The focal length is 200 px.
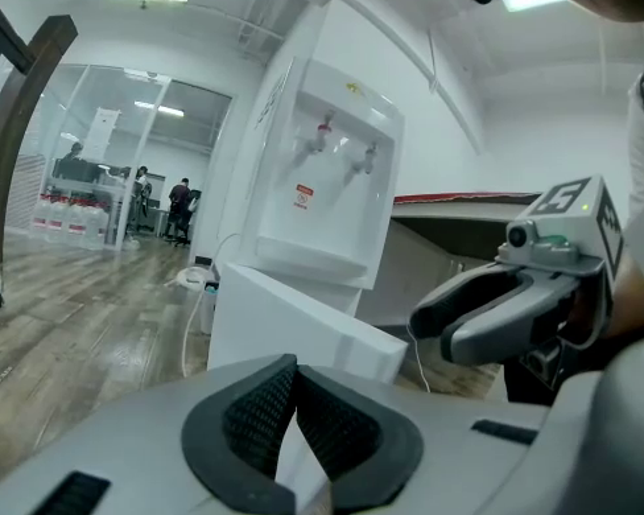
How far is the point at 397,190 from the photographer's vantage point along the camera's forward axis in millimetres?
1152

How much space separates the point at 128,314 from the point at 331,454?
1017mm

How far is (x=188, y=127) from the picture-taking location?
366.4 cm

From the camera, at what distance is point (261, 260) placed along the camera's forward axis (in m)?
0.320

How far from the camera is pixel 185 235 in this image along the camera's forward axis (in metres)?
3.461

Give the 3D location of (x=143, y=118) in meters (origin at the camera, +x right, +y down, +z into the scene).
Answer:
(-2.126, -1.809, 1.594)

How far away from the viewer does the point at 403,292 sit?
133.8 cm

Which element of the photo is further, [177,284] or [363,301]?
[177,284]

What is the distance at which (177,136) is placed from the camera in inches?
144.96

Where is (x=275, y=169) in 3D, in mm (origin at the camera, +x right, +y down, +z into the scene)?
(-81, -159, 334)

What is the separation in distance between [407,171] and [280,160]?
1114 millimetres

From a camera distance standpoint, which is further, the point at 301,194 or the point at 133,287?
the point at 133,287

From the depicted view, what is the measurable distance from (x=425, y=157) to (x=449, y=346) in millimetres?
1591

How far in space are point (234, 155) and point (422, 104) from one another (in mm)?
2189

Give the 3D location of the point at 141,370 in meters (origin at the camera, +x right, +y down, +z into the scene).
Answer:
(-0.514, 0.325, 0.378)

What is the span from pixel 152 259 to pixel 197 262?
572mm

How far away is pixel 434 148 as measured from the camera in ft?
4.536

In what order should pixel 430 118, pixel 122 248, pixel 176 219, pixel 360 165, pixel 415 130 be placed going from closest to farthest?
pixel 360 165, pixel 415 130, pixel 430 118, pixel 122 248, pixel 176 219

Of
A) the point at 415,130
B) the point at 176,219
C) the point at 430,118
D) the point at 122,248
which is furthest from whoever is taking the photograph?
the point at 176,219

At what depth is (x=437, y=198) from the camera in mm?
640

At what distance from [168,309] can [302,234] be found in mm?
914

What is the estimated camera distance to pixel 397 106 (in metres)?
1.095

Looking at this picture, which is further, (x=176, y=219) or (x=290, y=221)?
(x=176, y=219)
